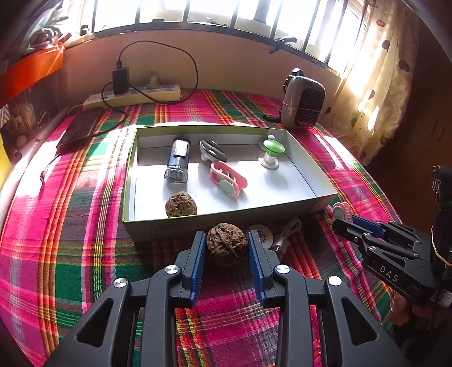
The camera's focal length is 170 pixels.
If paint floods the photo upward from the bottom, does the power strip stay clear of it longer than the walnut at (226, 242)?
[1] no
[2] yes
2
Using screen coordinates where y increases downward, is the dy needed to move a cursor from the walnut to the power strip positive or negative?
[1] negative
[2] positive
1
